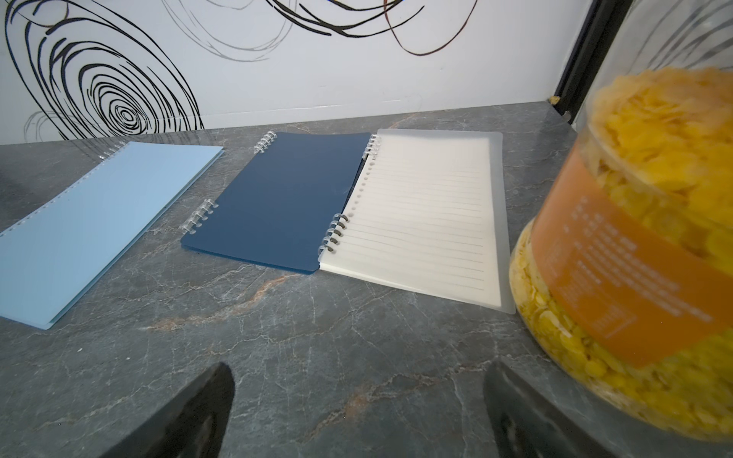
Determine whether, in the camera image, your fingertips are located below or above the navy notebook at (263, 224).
below

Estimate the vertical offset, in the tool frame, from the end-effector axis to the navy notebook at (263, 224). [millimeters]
28 millimeters down

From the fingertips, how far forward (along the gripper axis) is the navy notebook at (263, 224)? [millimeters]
about 176 millimeters

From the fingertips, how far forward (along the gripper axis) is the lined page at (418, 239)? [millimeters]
about 139 millimeters

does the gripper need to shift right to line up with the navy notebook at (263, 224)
no

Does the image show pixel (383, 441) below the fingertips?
yes

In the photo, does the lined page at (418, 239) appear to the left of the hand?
no

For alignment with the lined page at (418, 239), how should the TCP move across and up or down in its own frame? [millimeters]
52 millimeters right; 23 millimeters down

